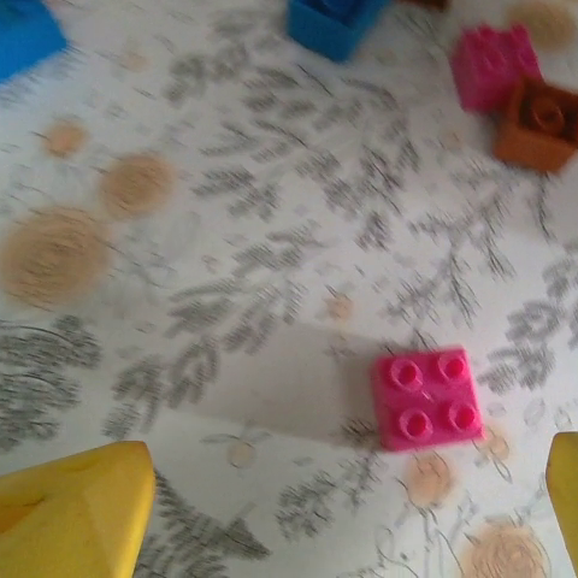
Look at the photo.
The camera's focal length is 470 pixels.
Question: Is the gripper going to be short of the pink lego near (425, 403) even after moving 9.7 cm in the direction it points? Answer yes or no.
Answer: no

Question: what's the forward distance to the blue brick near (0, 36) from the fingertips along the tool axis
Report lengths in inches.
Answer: approximately 5.7 in

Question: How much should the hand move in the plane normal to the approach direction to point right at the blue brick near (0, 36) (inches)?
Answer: left 5.5 in / up 3.2 in

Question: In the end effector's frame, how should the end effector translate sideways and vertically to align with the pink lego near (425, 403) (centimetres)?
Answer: right 2.6 cm / down 2.8 cm

